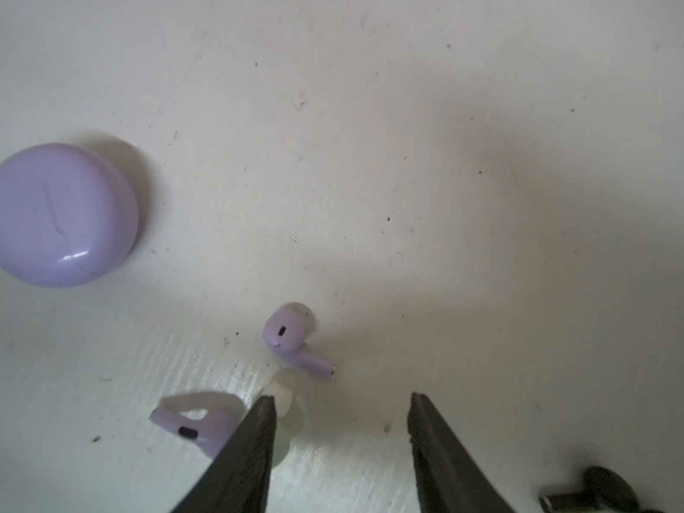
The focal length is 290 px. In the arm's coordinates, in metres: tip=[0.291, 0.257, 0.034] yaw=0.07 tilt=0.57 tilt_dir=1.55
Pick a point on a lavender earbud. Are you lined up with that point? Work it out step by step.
Lavender earbud: at (284, 331)
Going straight down, the gripper lands at: (335, 384)
Error right in the picture ≈ -0.019 m
Error up in the picture ≈ 0.022 m
Picture right, in the arm's axes = (cos(yaw), sin(yaw)) = (cos(0.07), sin(0.07)) = (0.998, 0.070)
Picture up, in the arm's axes = (-sin(yaw), cos(yaw)) = (-0.070, 0.998)
Move = error right · picture right + error up · picture up = -0.019 · (0.998, 0.070) + 0.022 · (-0.070, 0.998) = (-0.021, 0.021) m
Goal = tip + move = (0.291, 0.257) + (-0.021, 0.021) = (0.270, 0.278) m
Length of the move = √((-0.021)² + 0.021²) = 0.030 m
Lined up (within 0.02 m)? 0.030 ≥ 0.02, so no
